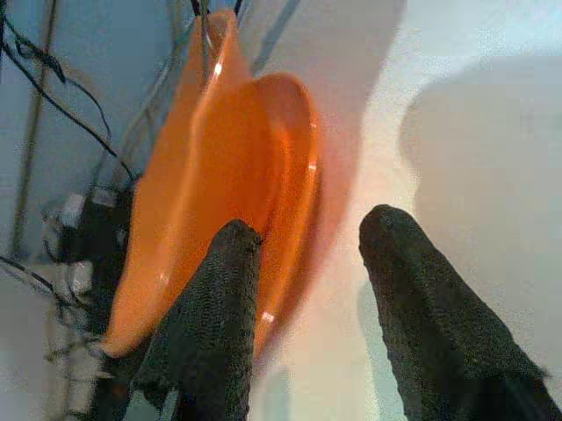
Tell me the distance from the viewpoint to the spot at pixel (518,252). Reply in plain English.
The spot at pixel (518,252) appears at a camera distance of 9 cm.
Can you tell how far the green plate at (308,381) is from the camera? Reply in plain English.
I can't see the green plate here.
Point to the white countertop.
(439,113)
